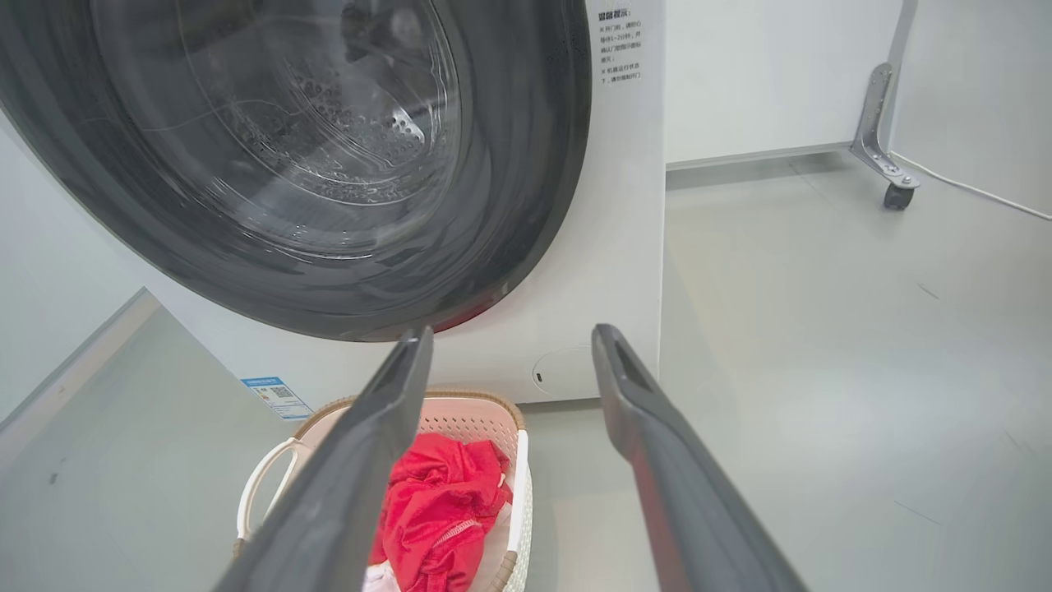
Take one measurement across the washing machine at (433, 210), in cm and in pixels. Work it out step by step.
Physical size ≈ 55.7 cm
Edges: (82, 210), (662, 210)
Size in the image = 662 - 82 = 580 px
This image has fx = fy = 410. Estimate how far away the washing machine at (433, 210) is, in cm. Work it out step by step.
Depth = focal length × physical size / size in the image = 410 × 55.7 / 580 = 39.4 cm
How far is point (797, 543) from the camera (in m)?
0.42
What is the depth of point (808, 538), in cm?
41.9
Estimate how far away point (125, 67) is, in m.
0.32
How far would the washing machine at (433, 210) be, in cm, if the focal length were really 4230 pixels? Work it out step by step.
Depth = focal length × physical size / size in the image = 4230 × 55.7 / 580 = 406.2 cm
